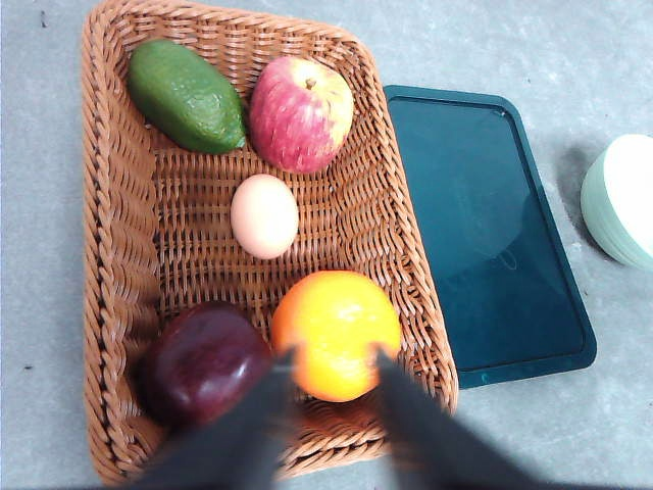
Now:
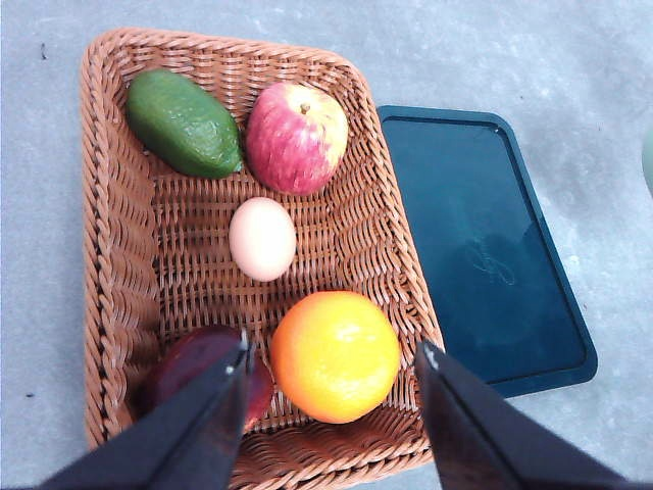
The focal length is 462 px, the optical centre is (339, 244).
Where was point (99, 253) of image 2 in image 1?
[99, 226]
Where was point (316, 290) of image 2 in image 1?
[318, 269]
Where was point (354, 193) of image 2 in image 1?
[358, 173]
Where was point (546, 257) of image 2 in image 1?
[548, 243]
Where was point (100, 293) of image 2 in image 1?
[100, 266]
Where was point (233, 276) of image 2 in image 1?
[234, 253]
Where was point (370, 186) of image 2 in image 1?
[375, 166]
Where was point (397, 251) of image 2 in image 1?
[400, 232]
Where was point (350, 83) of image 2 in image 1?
[356, 59]
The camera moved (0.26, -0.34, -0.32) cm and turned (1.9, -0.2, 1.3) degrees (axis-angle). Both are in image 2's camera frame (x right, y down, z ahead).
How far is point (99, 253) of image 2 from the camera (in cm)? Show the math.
Match in image 1: (99, 226)
Lens distortion: small
With the camera's turn undone = (99, 226) rotated by (-1.9, 0.2, -1.3) degrees = (101, 247)
Disparity in y = 247 - 253 = -6 px, too small to triangulate
Depth by eye: about 24.9 cm
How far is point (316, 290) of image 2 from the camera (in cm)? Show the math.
Match in image 1: (318, 269)
Lens distortion: small
With the camera's turn undone = (318, 269) rotated by (-1.9, 0.2, -1.3) degrees = (320, 285)
Disparity in y = 285 - 290 = -5 px, too small to triangulate
Depth by eye: about 34.0 cm
